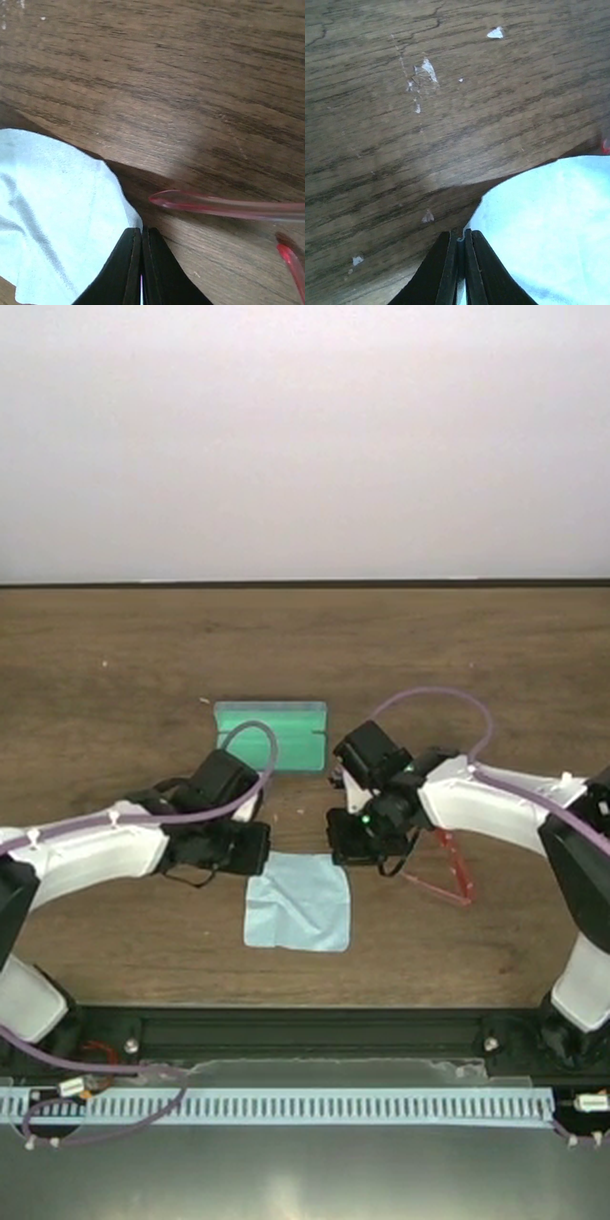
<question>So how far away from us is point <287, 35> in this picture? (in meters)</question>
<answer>0.075</answer>
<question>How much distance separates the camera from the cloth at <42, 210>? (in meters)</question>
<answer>0.138</answer>
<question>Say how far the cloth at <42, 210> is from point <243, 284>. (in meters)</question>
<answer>0.108</answer>
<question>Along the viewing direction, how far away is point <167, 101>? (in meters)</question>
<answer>0.093</answer>
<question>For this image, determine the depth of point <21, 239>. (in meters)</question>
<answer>0.153</answer>
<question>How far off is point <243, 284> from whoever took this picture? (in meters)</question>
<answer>0.107</answer>
